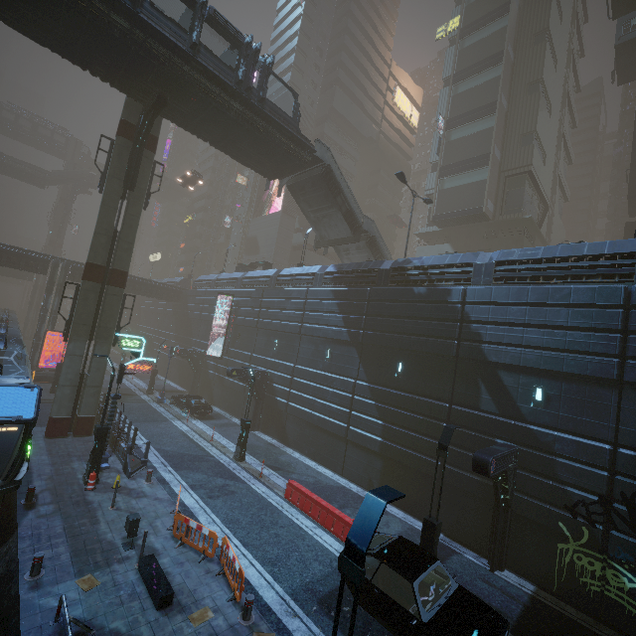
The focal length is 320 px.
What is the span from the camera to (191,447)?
20.1 metres

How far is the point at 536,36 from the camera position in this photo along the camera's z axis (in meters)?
35.6

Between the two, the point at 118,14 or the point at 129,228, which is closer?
the point at 118,14

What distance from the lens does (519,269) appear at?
15.2m

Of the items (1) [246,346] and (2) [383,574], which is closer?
(2) [383,574]

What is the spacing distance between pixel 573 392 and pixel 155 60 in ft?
79.5

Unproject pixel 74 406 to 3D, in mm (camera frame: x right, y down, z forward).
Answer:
(-14481, 5279, 18875)

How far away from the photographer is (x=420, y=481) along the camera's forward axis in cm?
1620

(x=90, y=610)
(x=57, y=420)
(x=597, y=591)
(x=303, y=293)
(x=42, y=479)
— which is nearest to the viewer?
(x=90, y=610)

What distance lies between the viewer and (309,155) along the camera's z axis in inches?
890

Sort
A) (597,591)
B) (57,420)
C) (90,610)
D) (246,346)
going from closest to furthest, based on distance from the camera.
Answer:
1. (90,610)
2. (597,591)
3. (57,420)
4. (246,346)

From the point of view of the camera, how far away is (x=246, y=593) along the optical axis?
378 inches

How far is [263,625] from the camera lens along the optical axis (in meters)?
8.64

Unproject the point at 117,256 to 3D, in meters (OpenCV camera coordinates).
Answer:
(-12.32, -3.76, 19.56)

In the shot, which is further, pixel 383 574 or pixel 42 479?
pixel 42 479

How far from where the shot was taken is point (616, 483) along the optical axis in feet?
36.8

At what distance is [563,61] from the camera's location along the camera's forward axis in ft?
132

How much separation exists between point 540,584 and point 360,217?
24284 millimetres

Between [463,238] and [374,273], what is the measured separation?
70.9ft

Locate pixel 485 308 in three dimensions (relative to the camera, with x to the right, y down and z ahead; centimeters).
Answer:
(807, -45, 1532)

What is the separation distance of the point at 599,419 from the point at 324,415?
14.1m

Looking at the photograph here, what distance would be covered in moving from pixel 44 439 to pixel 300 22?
63.5 metres

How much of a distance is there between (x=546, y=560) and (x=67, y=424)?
79.5ft
